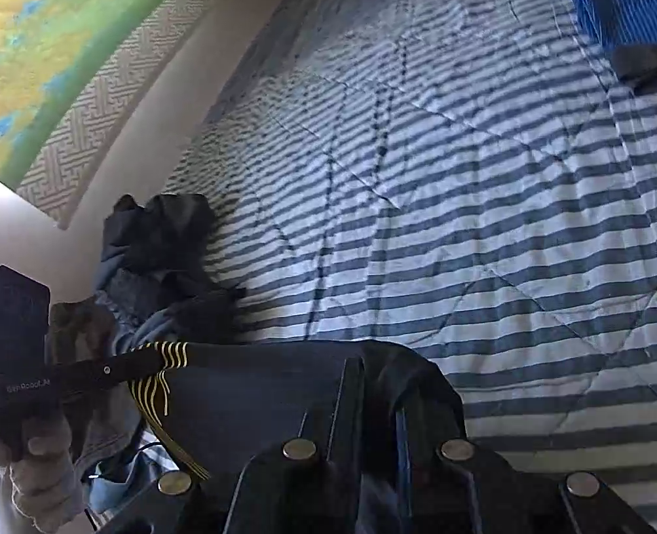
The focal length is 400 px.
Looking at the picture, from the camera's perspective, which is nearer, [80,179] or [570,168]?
[570,168]

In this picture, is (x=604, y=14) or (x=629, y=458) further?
(x=604, y=14)

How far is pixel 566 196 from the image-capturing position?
0.225 m

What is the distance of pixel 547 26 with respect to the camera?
302 millimetres

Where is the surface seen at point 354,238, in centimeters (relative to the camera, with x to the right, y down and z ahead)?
(2.3, -2.5, 35.7)

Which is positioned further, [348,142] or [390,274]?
[348,142]

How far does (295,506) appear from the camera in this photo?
0.220 ft

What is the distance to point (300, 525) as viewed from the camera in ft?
0.215

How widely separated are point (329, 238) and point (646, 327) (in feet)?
0.925

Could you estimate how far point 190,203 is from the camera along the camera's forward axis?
582 mm

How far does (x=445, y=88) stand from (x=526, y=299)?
0.807ft

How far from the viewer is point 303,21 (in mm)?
919

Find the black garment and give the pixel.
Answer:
(259, 389)

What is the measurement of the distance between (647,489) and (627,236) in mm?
141

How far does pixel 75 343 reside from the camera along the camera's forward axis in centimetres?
68.4

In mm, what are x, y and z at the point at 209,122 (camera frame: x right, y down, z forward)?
(-319, -374, 988)

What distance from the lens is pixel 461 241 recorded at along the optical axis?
0.273 m

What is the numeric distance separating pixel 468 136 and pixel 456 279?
0.133 metres
